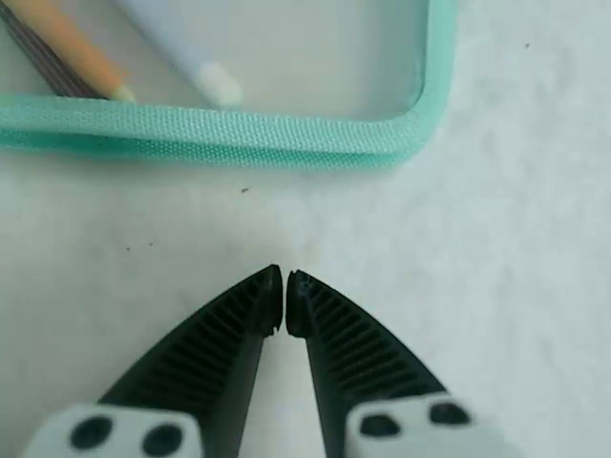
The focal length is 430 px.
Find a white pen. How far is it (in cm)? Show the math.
Location: (156, 18)
Edge pixels: (169, 59), (195, 35)
Size in pixels = sqrt((195 - 169)**2 + (59 - 35)**2) = 35 px
Physical size ~ 1.4 cm
Depth = focal length * physical size / size in pixels = 430 * 1.4 / 35 = 17.2 cm
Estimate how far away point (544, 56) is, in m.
0.185
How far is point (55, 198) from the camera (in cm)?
15.5
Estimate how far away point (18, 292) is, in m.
0.150
